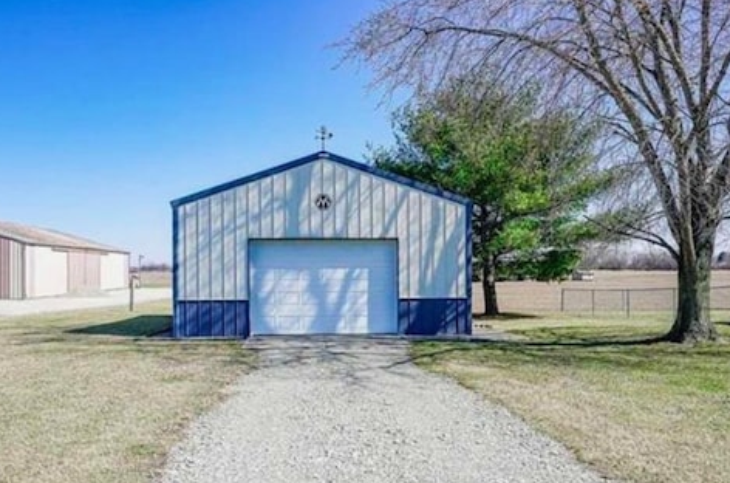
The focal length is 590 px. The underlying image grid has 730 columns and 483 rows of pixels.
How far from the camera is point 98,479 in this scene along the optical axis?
12.7 ft

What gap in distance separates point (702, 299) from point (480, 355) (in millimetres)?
4719

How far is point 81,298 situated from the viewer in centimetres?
2966

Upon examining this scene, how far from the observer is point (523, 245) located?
57.3 ft

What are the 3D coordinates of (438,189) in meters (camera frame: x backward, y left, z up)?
(-12.55, -1.53, 1.08)

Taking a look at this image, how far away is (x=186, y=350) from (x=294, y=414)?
16.6 ft

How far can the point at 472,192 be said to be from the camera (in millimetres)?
17901

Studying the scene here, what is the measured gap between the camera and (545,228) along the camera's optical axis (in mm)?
18096

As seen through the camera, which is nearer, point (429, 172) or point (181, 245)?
point (181, 245)

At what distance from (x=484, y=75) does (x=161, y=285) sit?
149ft

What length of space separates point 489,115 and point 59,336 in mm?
10245

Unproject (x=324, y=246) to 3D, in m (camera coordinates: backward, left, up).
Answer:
(-12.41, 0.88, -0.12)

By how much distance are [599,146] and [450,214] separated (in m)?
3.10

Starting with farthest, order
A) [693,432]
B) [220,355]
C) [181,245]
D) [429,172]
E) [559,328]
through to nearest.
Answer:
[429,172], [559,328], [181,245], [220,355], [693,432]

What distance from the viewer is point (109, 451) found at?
446 cm

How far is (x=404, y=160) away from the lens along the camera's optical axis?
61.0 feet

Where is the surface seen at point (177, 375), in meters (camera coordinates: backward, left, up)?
(-7.75, 2.55, -1.81)

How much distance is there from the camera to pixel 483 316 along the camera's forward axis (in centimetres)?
1957

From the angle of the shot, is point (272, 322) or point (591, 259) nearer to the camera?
point (272, 322)

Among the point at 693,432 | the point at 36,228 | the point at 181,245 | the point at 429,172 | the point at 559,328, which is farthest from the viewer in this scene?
the point at 36,228

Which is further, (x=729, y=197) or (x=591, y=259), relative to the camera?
(x=591, y=259)

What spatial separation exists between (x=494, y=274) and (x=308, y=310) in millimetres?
8436

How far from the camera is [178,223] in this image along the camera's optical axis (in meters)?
12.0
